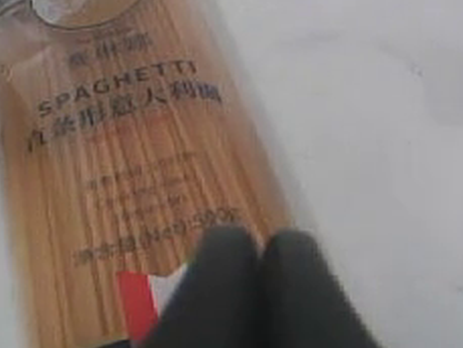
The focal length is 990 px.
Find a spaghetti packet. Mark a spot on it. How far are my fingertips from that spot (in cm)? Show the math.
Where the fingertips would meet: pixel (256, 304), depth ≈ 12.0 cm
Spaghetti packet: pixel (130, 150), depth ≈ 33.4 cm
Forward = object depth − fingertip depth = 33.4 − 12.0 = 21.4 cm
Right of the fingertips ≈ -4.3 cm
Down from the fingertips ≈ 0.6 cm
Total distance = √(forward² + right² + down²) = √(21.4² + (-4.3)² + 0.6²) = 21.8 cm
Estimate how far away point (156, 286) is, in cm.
28.9
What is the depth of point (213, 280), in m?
0.10
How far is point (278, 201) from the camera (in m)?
0.33
